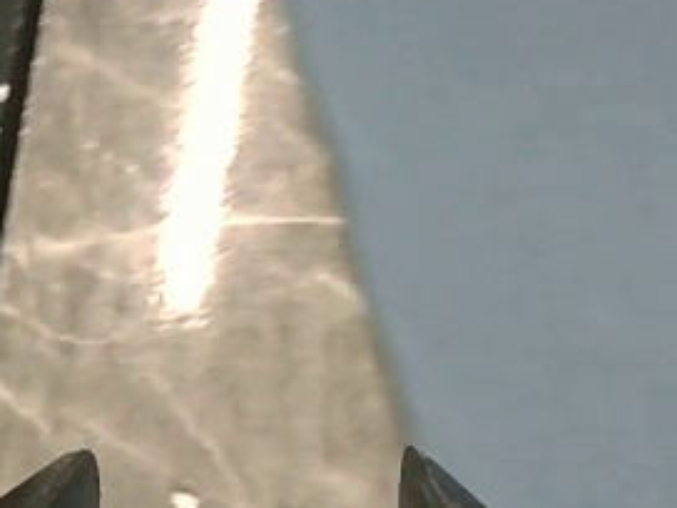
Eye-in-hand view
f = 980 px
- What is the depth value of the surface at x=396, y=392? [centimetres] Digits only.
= 29.9
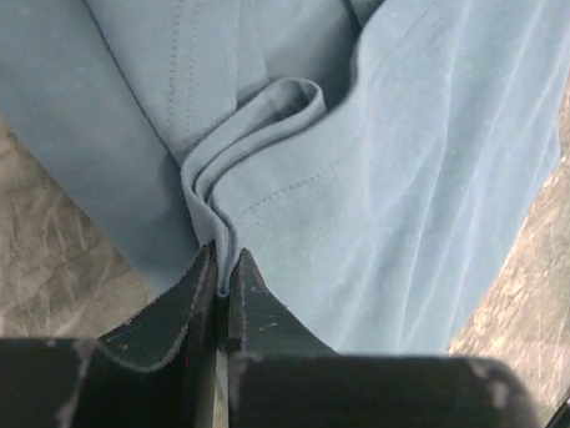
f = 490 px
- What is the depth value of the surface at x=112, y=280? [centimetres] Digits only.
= 17.1
